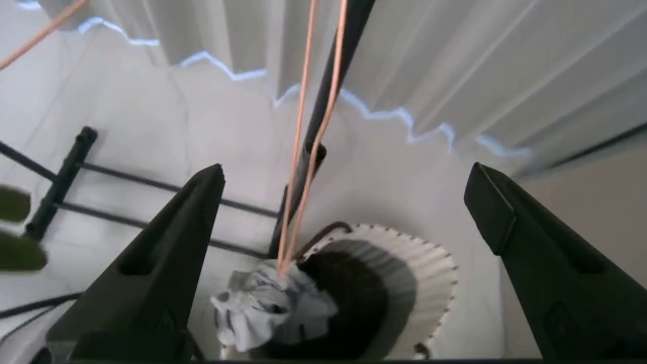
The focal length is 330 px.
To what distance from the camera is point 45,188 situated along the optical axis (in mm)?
1035

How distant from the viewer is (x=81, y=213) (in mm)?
1033

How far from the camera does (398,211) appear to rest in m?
1.247

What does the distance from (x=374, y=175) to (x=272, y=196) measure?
405 mm

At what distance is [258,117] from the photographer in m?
1.257

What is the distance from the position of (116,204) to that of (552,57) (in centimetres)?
139.4

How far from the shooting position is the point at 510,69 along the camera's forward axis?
96.4 centimetres

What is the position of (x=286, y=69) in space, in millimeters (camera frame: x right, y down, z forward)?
(-127, -406, 1167)

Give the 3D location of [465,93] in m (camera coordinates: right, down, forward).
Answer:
(0.482, -0.298, 1.085)

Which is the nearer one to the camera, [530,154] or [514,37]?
[514,37]

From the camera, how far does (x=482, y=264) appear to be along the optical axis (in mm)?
1240

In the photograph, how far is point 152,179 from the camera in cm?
110.9

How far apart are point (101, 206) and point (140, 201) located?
117 millimetres

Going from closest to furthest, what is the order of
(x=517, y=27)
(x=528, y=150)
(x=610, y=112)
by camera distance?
(x=517, y=27)
(x=610, y=112)
(x=528, y=150)

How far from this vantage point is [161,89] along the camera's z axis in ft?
3.990

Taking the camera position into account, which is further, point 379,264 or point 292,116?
point 292,116

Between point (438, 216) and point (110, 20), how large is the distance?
1474 mm

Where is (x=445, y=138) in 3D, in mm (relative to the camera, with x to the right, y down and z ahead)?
(529, -190, 1391)

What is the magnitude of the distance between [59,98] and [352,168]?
1.087 meters

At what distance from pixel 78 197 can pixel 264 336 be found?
83.2 centimetres

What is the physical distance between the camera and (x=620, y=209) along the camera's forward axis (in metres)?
0.915

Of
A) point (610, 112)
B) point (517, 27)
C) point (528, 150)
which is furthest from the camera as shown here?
point (528, 150)

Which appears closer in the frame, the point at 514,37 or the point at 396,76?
the point at 514,37
